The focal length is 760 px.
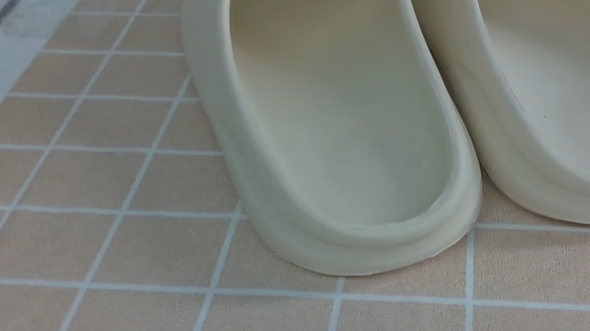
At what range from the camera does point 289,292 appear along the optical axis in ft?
0.921

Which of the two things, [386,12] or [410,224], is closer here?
[410,224]

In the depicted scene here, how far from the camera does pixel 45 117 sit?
38.3 centimetres

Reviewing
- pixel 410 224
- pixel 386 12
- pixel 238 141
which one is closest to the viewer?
pixel 410 224

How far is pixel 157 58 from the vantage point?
414 millimetres

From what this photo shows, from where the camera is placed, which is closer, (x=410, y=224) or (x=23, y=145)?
(x=410, y=224)

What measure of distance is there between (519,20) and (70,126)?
224 mm

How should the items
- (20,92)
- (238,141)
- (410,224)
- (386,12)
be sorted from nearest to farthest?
(410,224)
(238,141)
(386,12)
(20,92)

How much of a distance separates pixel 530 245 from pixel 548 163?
1.29 inches

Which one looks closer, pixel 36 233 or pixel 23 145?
pixel 36 233

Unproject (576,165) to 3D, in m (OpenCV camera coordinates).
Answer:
(0.104, 0.000, 0.273)

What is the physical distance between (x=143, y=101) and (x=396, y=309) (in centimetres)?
18.0

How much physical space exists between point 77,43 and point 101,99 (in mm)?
58

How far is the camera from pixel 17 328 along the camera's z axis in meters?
0.284

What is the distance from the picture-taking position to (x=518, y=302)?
264 mm

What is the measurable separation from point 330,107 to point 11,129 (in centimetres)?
15.6

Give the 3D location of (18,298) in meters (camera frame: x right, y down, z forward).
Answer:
(-0.103, 0.050, 0.295)

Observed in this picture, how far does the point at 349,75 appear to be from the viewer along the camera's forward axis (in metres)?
0.347

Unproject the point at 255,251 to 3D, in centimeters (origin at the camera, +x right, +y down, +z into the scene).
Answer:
(-1.5, 3.4, 29.9)

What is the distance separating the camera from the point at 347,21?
369 millimetres

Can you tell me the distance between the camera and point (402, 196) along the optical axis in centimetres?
28.3

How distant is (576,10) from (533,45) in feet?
0.103

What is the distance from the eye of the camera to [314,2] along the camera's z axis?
1.264 feet
